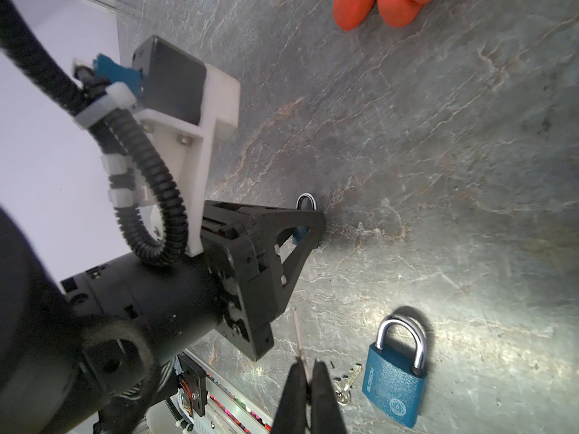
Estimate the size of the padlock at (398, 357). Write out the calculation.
Real size ≈ 6.2 cm
Opposite edges: (385, 413), (409, 317)
Size in the image = sqrt((409 - 385)^2 + (413 - 317)^2) = 99 px
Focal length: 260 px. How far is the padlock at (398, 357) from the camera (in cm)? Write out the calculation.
Depth = focal length * real size / size in the image = 260 * 6.2 / 99 = 16.3 cm
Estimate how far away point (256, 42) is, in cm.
26.0
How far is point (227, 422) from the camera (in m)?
0.37
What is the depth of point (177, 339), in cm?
13.0
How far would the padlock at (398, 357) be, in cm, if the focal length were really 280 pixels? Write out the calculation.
Depth = focal length * real size / size in the image = 280 * 6.2 / 99 = 17.5 cm
